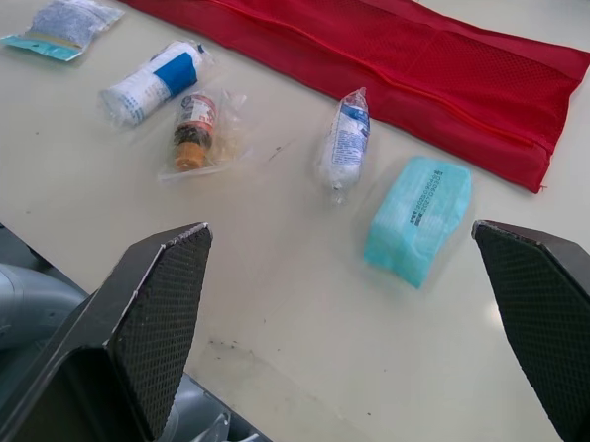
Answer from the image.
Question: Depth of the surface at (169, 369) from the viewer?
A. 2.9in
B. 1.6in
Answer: A. 2.9in

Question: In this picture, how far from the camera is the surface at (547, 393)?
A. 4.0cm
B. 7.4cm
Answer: B. 7.4cm

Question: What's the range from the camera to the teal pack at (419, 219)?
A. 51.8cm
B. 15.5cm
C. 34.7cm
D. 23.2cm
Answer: D. 23.2cm

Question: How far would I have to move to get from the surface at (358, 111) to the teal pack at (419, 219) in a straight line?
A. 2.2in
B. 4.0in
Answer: B. 4.0in

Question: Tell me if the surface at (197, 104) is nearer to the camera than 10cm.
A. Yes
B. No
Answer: B. No

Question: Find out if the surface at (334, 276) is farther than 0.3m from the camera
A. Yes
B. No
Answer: B. No

